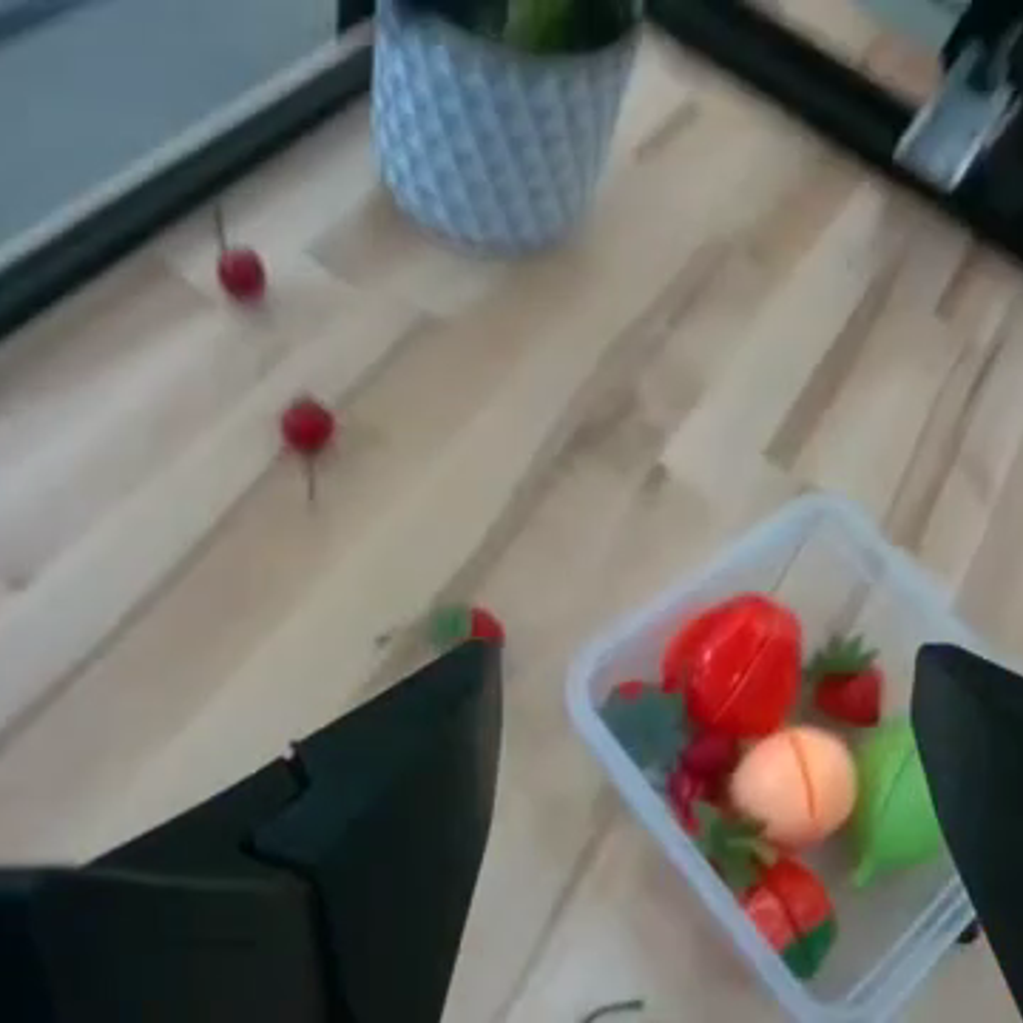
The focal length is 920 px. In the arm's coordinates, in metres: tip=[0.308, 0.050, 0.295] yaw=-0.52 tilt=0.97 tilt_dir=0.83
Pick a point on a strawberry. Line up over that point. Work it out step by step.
Strawberry: pixel (842, 672)
Spot straight below the gripper: (422, 982)
Offset right in the image ≈ 0.171 m
Offset up in the image ≈ 0.130 m
Image right, in the arm's axes = (cos(yaw), sin(yaw)) = (cos(-0.52), sin(-0.52)) = (0.868, -0.497)
Image up, in the arm's axes = (-sin(yaw), cos(yaw)) = (0.497, 0.868)
Move = offset right × image right + offset up × image up = 0.171 × (0.868, -0.497) + 0.130 × (0.497, 0.868) = (0.213, 0.028) m
New position = tip + move = (0.308, 0.050) + (0.213, 0.028) = (0.521, 0.078) m
Length of the move = √(0.213² + 0.028²) = 0.215 m
Lined up before moving (within 0.02 m)? 0.215 ≥ 0.02, so no
